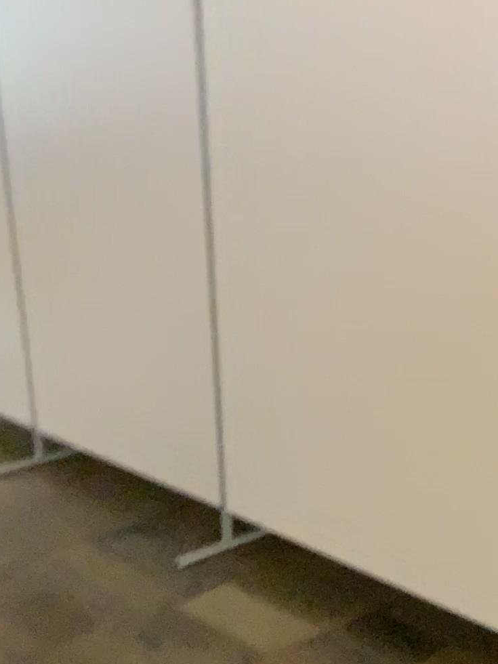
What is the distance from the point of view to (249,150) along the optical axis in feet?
10.3

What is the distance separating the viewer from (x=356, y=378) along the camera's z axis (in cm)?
292

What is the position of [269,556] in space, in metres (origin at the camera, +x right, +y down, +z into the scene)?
(0.06, 0.72, 3.47)

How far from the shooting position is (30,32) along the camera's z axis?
3910mm

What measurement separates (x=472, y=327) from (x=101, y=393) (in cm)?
179

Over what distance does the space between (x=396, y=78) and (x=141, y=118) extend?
3.55ft

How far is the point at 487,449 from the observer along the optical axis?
259 cm

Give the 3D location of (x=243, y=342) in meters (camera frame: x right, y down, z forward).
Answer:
(-0.01, 0.03, 3.29)

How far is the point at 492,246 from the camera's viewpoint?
98.0 inches

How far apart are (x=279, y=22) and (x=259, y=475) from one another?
1318 mm

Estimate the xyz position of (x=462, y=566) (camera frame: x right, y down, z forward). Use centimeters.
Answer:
(55, 60, 273)

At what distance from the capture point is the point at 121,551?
141 inches

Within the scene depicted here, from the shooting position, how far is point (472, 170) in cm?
250

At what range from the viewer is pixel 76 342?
4.07 metres

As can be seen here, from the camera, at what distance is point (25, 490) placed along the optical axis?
13.7 ft
